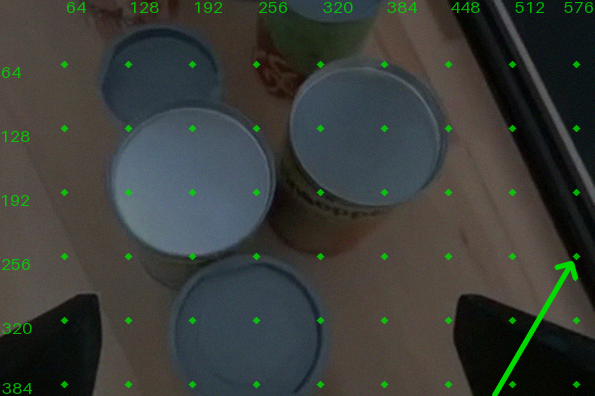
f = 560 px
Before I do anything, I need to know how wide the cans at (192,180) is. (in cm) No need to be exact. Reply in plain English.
Roughly 7 centimetres.

